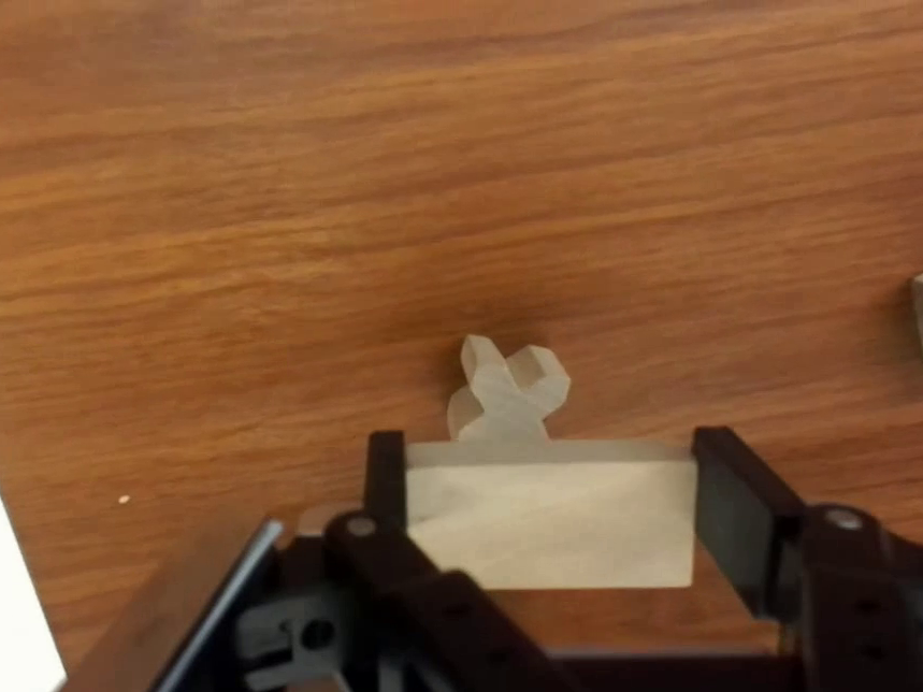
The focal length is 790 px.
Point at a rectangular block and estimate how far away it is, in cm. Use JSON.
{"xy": [549, 516], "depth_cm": 17.0}
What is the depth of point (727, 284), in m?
0.215
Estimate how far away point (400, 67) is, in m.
0.195
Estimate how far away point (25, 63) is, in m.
0.192
